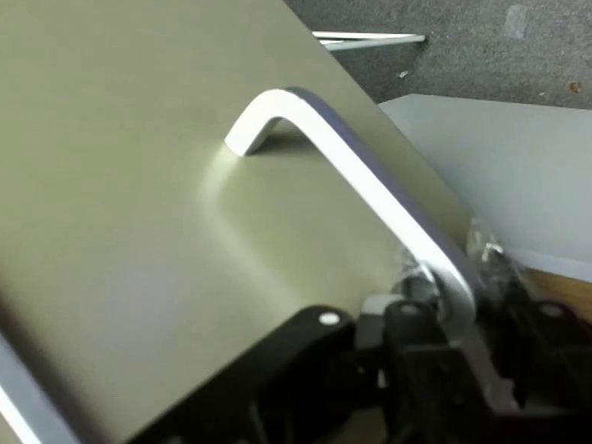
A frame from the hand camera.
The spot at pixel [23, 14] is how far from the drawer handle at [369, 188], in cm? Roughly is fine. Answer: about 12 cm
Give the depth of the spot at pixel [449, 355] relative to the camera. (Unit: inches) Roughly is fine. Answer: about 4 in
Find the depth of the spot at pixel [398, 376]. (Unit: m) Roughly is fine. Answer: about 0.10 m
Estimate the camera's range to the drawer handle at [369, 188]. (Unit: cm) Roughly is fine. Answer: about 17 cm
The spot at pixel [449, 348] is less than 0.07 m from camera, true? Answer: no
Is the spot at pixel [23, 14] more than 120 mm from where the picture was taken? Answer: yes
